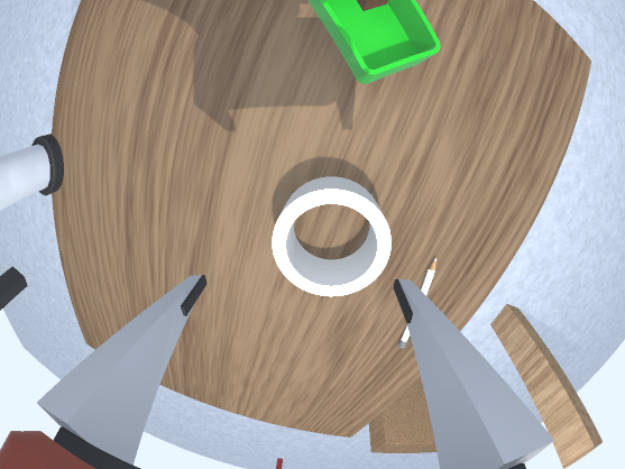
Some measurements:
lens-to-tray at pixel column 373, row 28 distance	0.177 m
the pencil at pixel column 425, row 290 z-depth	0.273 m
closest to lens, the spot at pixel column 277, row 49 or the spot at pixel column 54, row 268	the spot at pixel column 277, row 49
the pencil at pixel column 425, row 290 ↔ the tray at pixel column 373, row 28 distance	0.274 m
